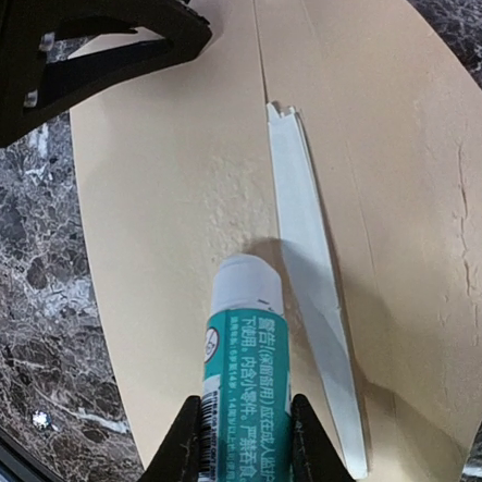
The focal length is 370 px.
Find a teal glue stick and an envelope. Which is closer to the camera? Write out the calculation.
Teal glue stick: at (246, 403), depth ≈ 8.0 cm
Envelope: at (436, 204), depth ≈ 10.2 cm
Comparison: 8.0 < 10.2
Answer: teal glue stick
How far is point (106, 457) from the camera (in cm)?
15.4
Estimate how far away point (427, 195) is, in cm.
10.3
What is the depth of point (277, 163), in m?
0.118
